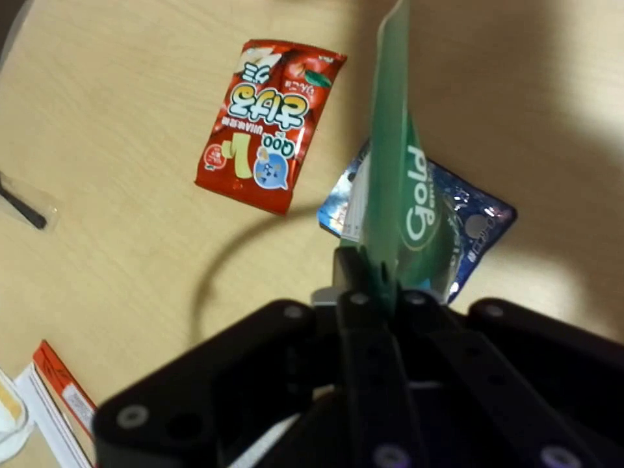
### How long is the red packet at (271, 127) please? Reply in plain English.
Probably 148 millimeters.

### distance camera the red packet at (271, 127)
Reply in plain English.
That's 405 millimeters.

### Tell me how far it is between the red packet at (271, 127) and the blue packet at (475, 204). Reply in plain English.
Best guess: 174 millimeters.

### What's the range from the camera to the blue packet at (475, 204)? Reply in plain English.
342 millimeters, roughly.

